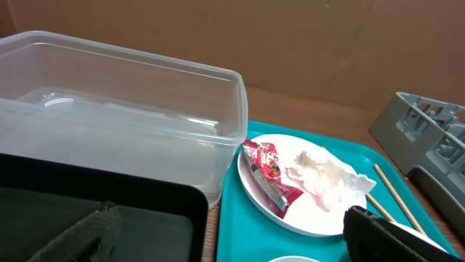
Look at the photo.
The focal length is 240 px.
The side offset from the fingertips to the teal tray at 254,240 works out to 2.4cm right.
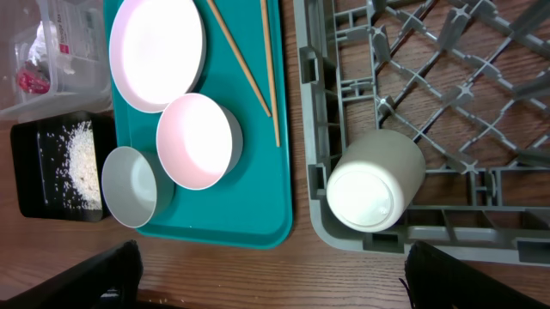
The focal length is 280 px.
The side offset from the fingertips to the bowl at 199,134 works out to 10.3cm left.
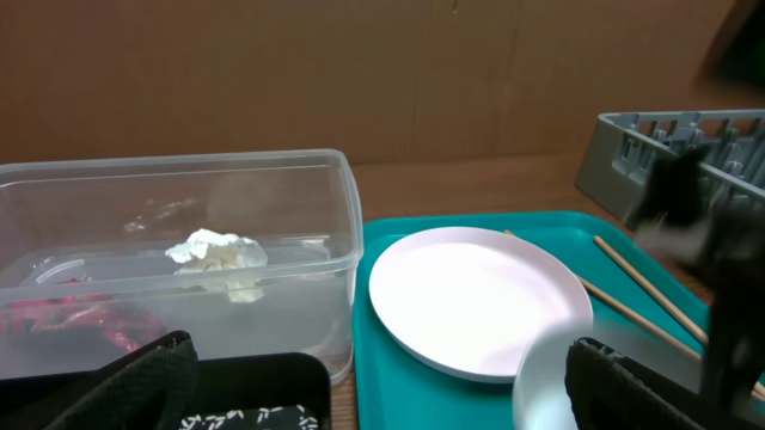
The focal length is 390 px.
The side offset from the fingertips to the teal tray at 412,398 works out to 2.1cm right.
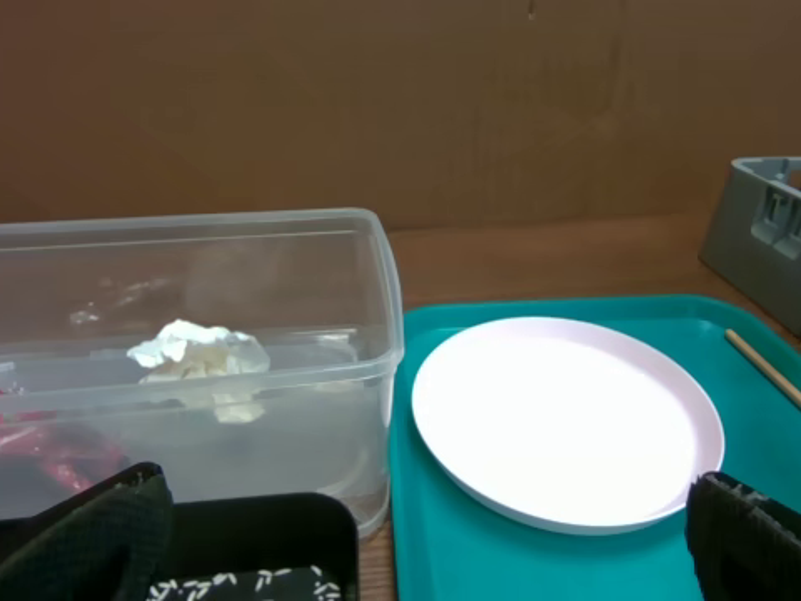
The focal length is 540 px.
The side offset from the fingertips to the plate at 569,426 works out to 8.6cm right.
